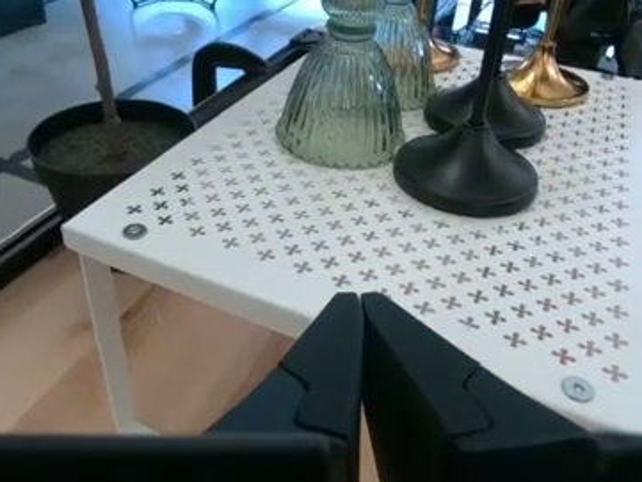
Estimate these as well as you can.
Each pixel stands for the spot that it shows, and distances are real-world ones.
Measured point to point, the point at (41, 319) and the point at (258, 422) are 0.401 m apart.
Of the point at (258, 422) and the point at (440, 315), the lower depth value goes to the point at (258, 422).
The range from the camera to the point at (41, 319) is 0.410 m.
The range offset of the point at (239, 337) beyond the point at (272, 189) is 0.129 m.
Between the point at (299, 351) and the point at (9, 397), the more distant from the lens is the point at (9, 397).
